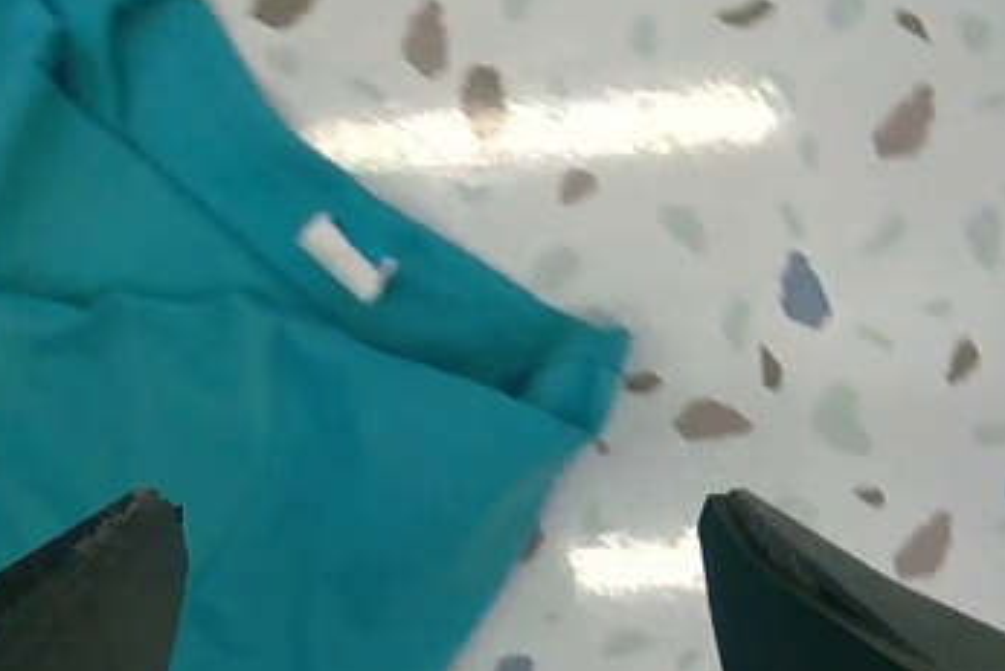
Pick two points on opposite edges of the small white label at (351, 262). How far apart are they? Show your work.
Actual span ≈ 2.8 cm
Edge pixels: (302, 228), (385, 286)
Span in the image = √((385 - 302)² + (286 - 228)²) = 101 px
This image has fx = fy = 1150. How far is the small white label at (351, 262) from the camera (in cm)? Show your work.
Depth = focal length · actual span / span in the image = 1150 · 2.8 / 101 = 31.9 cm
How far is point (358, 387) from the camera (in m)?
0.293
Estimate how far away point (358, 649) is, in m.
0.306
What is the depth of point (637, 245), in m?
0.318
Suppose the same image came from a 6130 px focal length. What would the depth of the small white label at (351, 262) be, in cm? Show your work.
Depth = focal length · actual span / span in the image = 6130 · 2.8 / 101 = 169.9 cm
